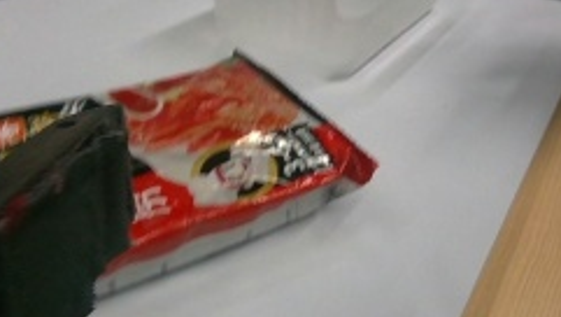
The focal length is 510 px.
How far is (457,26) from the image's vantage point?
18.71 inches

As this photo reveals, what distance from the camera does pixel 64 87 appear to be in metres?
0.368

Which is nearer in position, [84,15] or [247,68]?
[247,68]

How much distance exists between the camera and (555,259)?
0.265 m

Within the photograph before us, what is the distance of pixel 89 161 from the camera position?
0.256 feet

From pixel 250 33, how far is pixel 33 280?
355mm

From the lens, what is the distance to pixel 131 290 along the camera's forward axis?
0.230 metres

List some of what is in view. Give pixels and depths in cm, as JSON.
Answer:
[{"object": "packet", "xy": [168, 159], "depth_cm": 24.8}]

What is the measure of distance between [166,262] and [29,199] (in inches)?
6.46

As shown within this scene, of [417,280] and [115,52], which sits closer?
[417,280]

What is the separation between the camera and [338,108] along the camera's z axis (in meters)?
0.352

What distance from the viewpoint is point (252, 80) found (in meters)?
0.300

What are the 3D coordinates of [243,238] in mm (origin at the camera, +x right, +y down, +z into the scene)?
(-17, 37, 243)

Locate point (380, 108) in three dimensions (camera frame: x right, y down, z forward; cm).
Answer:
(7.1, -3.6, 35.3)

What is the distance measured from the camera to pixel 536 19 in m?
0.495

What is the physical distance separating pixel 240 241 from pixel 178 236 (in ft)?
0.124

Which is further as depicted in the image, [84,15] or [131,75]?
[84,15]
